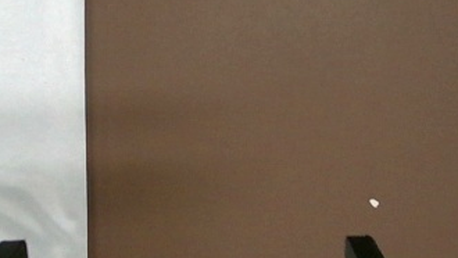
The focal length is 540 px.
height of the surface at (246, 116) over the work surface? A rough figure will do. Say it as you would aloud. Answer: zero centimetres
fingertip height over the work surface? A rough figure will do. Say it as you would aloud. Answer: forty centimetres
